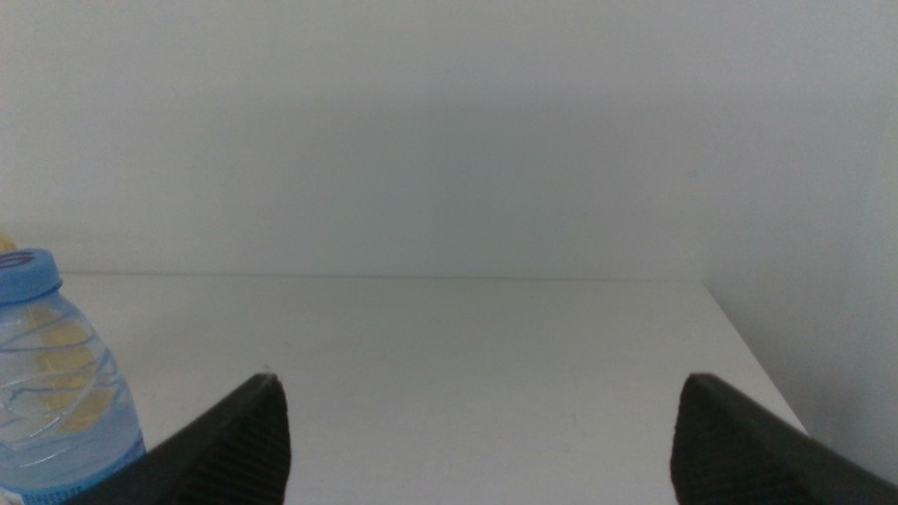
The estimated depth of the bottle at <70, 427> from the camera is 0.275 metres.
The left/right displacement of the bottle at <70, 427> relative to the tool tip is 0.170 metres left.
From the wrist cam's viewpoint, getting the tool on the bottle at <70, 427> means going down.
